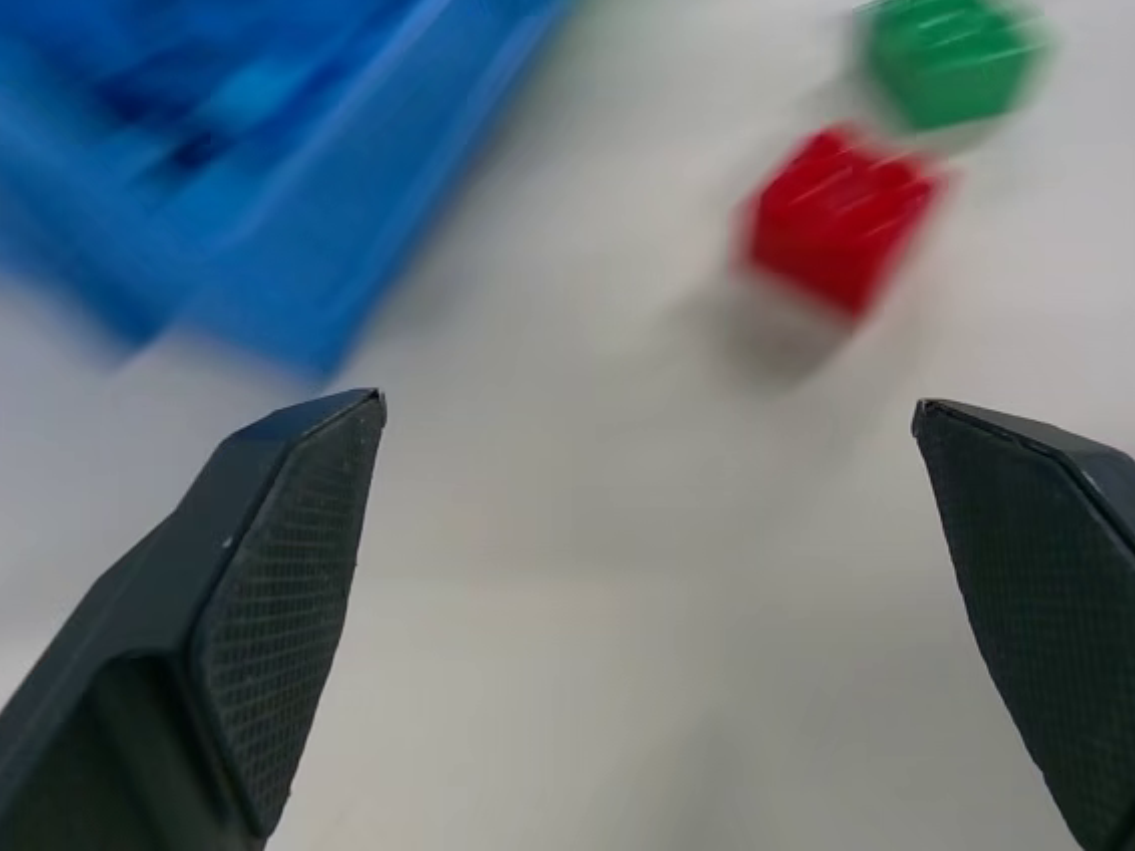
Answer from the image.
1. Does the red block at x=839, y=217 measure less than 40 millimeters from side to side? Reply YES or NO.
YES.
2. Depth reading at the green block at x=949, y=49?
Roughly 187 millimeters.
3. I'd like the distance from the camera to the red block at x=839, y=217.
Roughly 158 millimeters.
